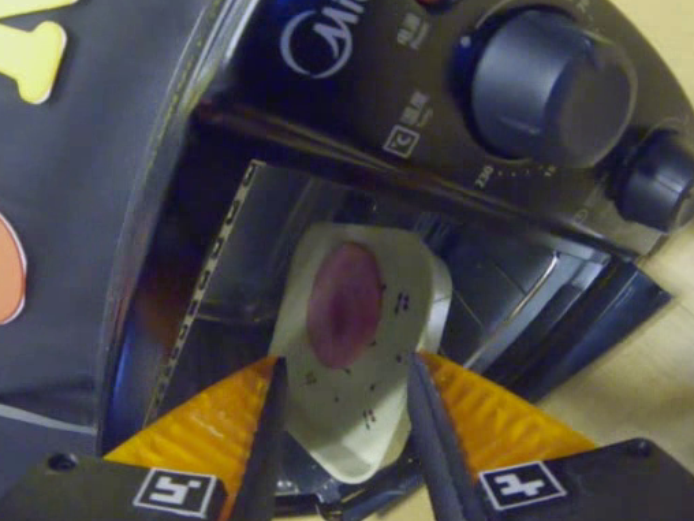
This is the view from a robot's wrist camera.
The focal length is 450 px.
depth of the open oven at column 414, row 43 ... 0.066 m
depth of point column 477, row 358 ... 0.181 m
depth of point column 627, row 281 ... 0.156 m
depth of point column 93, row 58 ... 0.405 m
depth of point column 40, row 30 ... 0.360 m
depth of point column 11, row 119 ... 0.415 m
